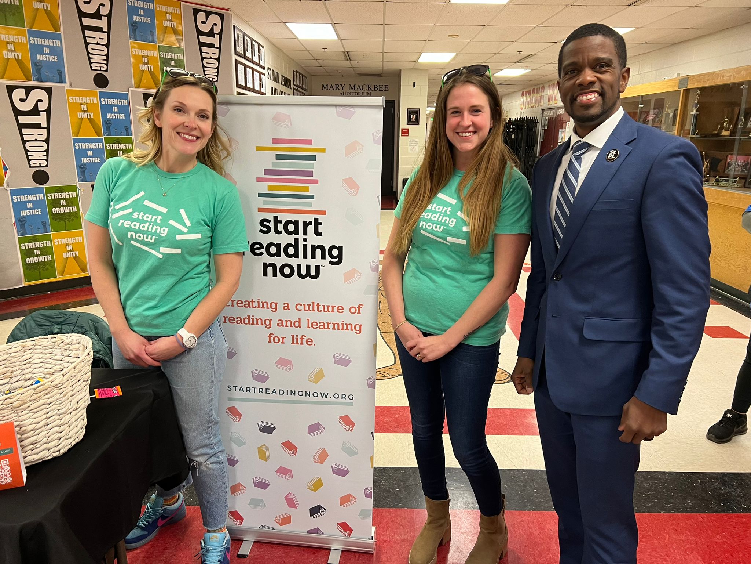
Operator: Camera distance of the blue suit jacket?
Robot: About 153 cm.
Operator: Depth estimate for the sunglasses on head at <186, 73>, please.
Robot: That's 177 cm.
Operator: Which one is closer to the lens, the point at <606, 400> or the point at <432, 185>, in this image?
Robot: Should be the point at <606, 400>.
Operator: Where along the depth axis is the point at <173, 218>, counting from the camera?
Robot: Estimated at 175 cm.
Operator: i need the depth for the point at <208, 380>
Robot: Approximately 189 cm.
